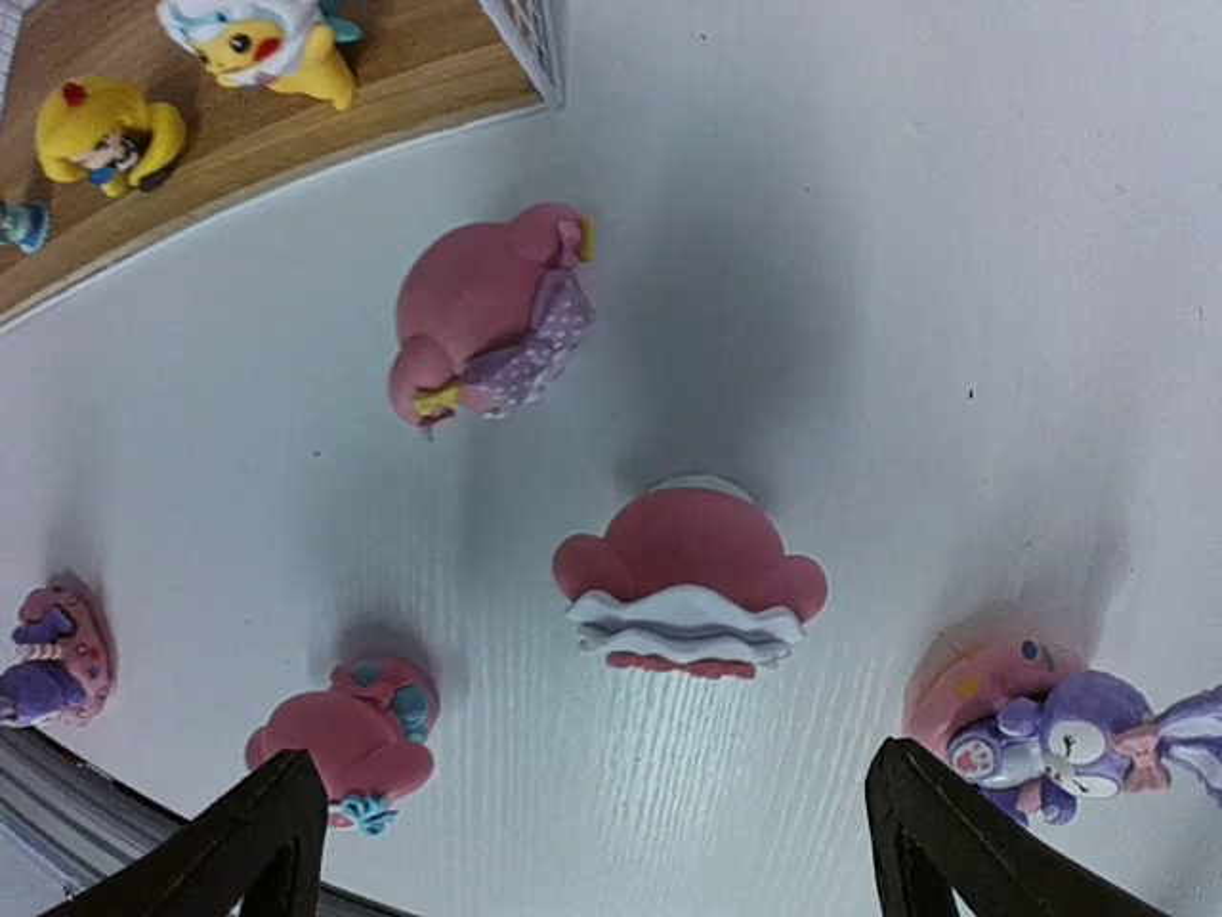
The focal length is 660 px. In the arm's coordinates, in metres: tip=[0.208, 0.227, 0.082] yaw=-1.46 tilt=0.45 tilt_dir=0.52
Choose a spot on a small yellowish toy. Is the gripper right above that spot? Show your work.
Small yellowish toy: pixel (270, 42)
Where the gripper would land: (652, 629)
Gap right in the picture ≈ -0.090 m
Gap up in the picture ≈ 0.160 m
Picture right, in the arm's axes = (cos(yaw), sin(yaw)) = (cos(-1.46), sin(-1.46)) = (0.111, -0.994)
Picture up, in the arm's axes = (-sin(yaw), cos(yaw)) = (0.994, 0.111)
Move = gap right · picture right + gap up · picture up = -0.090 · (0.111, -0.994) + 0.160 · (0.994, 0.111) = (0.149, 0.107) m
Target = tip + move = (0.208, 0.227) + (0.149, 0.107) = (0.357, 0.334) m
Distance to move = √(0.149² + 0.107²) = 0.183 m
Lined up (within 0.02 m)? 0.183 ≥ 0.02, so no
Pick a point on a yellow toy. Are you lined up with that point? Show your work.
Yellow toy: pixel (111, 138)
Where the gripper would land: (652, 629)
Gap right in the picture ≈ -0.162 m
Gap up in the picture ≈ 0.153 m
Picture right, in the arm's axes = (cos(yaw), sin(yaw)) = (cos(-1.46), sin(-1.46)) = (0.111, -0.994)
Picture up, in the arm's axes = (-sin(yaw), cos(yaw)) = (0.994, 0.111)
Move = gap right · picture right + gap up · picture up = -0.162 · (0.111, -0.994) + 0.153 · (0.994, 0.111) = (0.134, 0.178) m
Target = tip + move = (0.208, 0.227) + (0.134, 0.178) = (0.342, 0.405) m
Distance to move = √(0.134² + 0.178²) = 0.223 m
Lined up (within 0.02 m)? 0.223 ≥ 0.02, so no
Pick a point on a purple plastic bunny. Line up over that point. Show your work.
Purple plastic bunny: pixel (1093, 744)
Where the gripper would land: (652, 629)
Gap right in the picture ≈ 0.113 m
Gap up in the picture ≈ -0.019 m
Picture right, in the arm's axes = (cos(yaw), sin(yaw)) = (cos(-1.46), sin(-1.46)) = (0.111, -0.994)
Picture up, in the arm's axes = (-sin(yaw), cos(yaw)) = (0.994, 0.111)
Move = gap right · picture right + gap up · picture up = 0.113 · (0.111, -0.994) + (-0.019) · (0.994, 0.111) = (-0.006, -0.114) m
Target = tip + move = (0.208, 0.227) + (-0.006, -0.114) = (0.202, 0.113) m
Distance to move = √((-0.006)² + (-0.114)²) = 0.114 m
Already lined up (within 0.02 m)? 0.114 ≥ 0.02, so no
